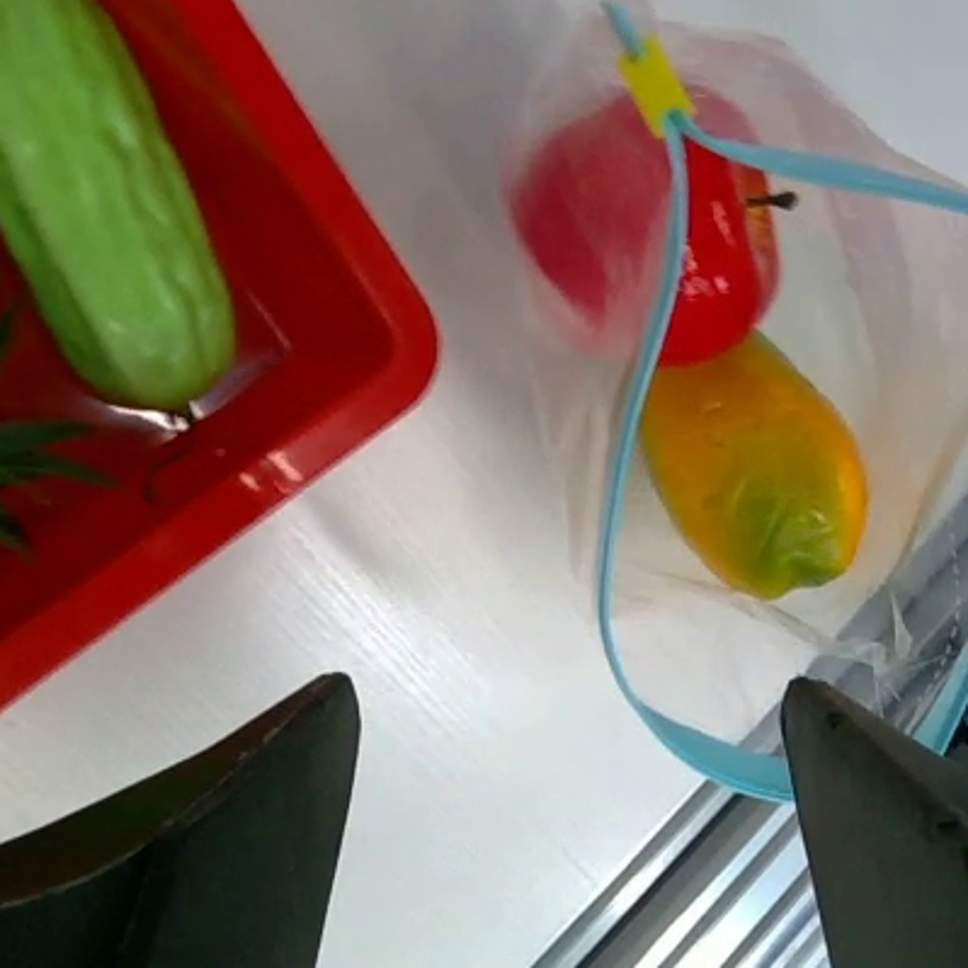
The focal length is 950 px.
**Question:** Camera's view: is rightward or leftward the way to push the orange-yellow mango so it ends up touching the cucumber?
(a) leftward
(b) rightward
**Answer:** (a) leftward

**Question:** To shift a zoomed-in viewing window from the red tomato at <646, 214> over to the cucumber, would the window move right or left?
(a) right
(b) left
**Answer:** (b) left

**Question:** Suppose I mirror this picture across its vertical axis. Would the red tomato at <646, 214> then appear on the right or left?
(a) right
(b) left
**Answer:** (b) left

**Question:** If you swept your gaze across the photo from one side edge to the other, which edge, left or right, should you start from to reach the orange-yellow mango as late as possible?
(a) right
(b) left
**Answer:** (b) left

